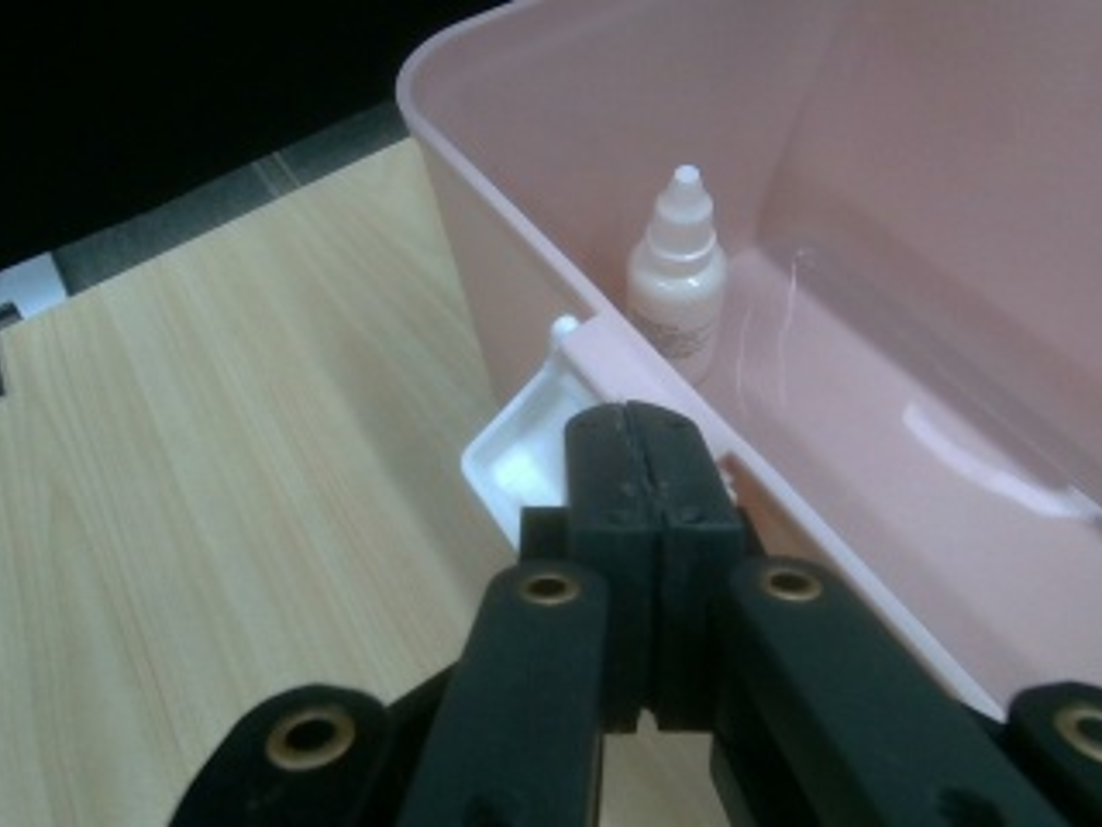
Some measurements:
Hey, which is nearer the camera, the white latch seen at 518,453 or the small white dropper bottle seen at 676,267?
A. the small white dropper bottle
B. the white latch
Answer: B
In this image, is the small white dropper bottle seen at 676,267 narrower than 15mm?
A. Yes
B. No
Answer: B
